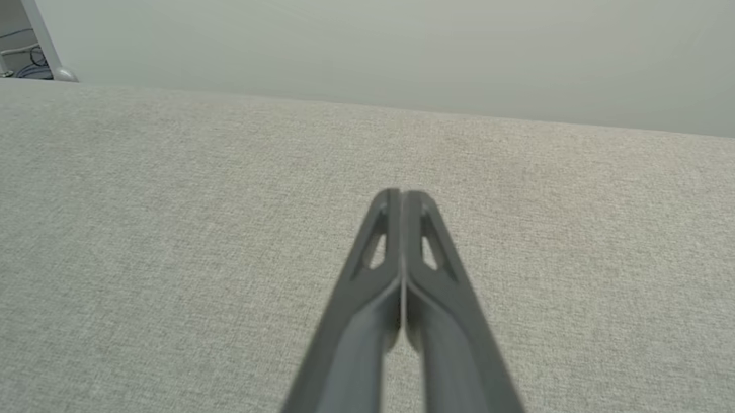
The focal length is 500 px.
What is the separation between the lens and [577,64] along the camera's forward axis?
23.37 inches

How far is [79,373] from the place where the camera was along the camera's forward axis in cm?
25.1

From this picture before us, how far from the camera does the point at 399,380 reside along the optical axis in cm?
23.8

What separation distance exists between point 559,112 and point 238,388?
0.549 meters

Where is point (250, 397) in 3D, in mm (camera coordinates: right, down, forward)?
(-53, 87, 239)

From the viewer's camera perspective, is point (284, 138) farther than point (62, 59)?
No

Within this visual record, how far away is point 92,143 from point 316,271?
0.790 ft

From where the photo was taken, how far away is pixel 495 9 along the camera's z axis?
57.5 centimetres

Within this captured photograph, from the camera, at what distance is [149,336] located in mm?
264

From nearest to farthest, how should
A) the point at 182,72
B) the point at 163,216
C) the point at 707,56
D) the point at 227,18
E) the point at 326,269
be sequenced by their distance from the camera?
the point at 326,269 → the point at 163,216 → the point at 707,56 → the point at 227,18 → the point at 182,72

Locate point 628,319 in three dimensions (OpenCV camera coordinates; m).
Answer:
(0.138, 0.059, 0.263)

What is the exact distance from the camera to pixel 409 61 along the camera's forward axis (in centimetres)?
64.9

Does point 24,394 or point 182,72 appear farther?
point 182,72

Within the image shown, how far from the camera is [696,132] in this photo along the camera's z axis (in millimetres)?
614

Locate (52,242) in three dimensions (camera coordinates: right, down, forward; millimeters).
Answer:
(-196, 22, 317)

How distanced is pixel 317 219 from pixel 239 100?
22.2 centimetres

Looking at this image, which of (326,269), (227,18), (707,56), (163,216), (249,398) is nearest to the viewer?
(249,398)

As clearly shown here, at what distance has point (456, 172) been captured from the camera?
0.366 meters

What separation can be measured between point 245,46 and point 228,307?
20.56 inches

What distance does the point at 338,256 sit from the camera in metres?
0.300

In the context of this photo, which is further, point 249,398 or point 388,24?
point 388,24

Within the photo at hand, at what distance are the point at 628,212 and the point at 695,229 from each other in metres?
0.041

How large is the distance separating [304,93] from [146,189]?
0.410 meters
